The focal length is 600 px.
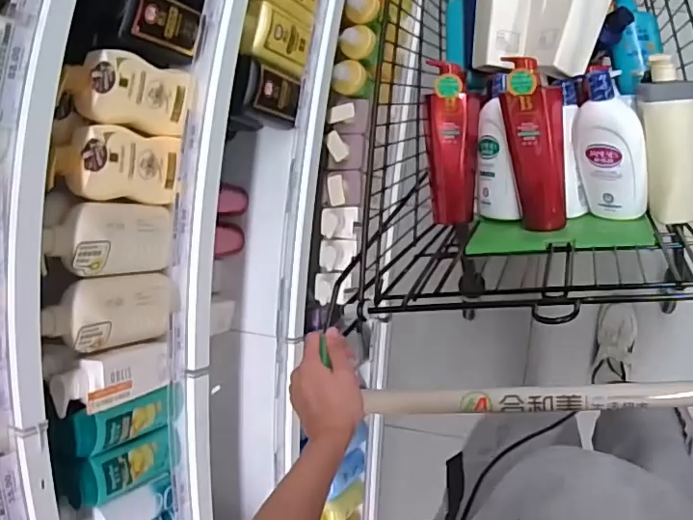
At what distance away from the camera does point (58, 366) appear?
0.691 meters

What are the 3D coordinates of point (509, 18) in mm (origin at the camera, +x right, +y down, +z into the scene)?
(233, -380, 849)

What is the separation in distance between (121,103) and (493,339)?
1125 millimetres

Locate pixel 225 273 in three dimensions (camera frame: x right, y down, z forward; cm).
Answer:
(-24.6, 2.4, 119.8)

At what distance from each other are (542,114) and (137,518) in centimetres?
78.3

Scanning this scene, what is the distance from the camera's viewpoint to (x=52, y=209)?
67.7cm

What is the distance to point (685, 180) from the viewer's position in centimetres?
71.3

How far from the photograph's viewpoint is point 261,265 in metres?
1.140

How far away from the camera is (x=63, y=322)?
64.8cm

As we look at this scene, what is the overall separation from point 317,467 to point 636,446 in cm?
35.4

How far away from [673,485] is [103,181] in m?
0.712

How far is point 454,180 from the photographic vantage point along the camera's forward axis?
896 mm

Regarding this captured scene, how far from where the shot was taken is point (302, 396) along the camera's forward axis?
62.3 cm

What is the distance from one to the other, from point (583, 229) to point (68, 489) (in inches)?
31.02

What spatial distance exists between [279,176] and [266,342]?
0.310 m

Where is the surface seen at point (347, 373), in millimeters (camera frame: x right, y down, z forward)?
(0, 118, 621)

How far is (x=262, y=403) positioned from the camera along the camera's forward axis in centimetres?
112.6

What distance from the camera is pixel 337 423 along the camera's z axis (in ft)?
1.935
